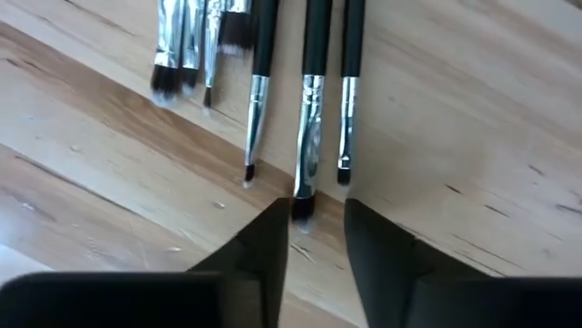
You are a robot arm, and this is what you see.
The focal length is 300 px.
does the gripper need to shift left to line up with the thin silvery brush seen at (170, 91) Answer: Yes.
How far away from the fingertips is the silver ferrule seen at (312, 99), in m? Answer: 0.04
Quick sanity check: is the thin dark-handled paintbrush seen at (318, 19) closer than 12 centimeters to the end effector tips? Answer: Yes.
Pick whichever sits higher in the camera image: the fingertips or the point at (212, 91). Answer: The point at (212, 91).
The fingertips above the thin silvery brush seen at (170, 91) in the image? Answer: No.
